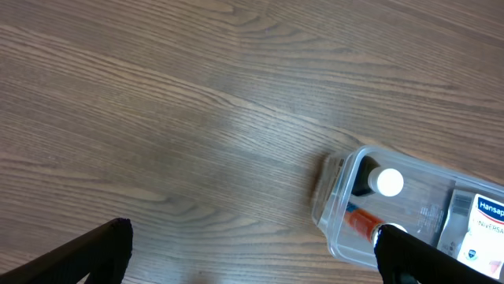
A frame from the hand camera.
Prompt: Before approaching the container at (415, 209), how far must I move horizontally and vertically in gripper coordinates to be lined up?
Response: Right 0.25 m, down 0.19 m

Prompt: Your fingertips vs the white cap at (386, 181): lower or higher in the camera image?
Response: Lower

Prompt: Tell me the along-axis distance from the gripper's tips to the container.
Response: 0.24 m

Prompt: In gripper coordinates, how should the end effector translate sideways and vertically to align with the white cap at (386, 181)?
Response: Right 0.14 m, down 0.08 m

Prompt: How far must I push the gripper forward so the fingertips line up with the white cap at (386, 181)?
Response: 0.15 m

